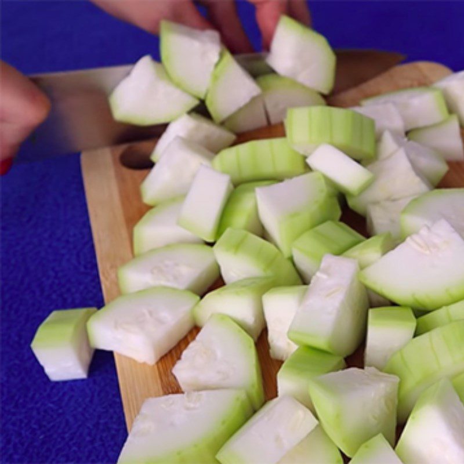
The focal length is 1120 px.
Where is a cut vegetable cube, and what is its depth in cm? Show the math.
Location: (144, 323)
Opposite edges: (89, 337), (197, 301)
Size in pixels = √((197 - 89)² + (337 - 301)²) = 114 px
Physical size ≈ 4.7 cm
Depth = focal length · physical size / size in pixels = 1120 · 4.7 / 114 = 46.2 cm
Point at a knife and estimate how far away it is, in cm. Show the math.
Location: (98, 122)
Opposite edges: (23, 145), (403, 55)
Size in pixels = √((403 - 23)² + (145 - 55)²) = 391 px
Physical size ≈ 19.8 cm
Depth = focal length · physical size / size in pixels = 1120 · 19.8 / 391 = 56.7 cm
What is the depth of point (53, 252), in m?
0.542
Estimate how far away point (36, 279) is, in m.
0.529
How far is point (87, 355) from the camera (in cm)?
48.3
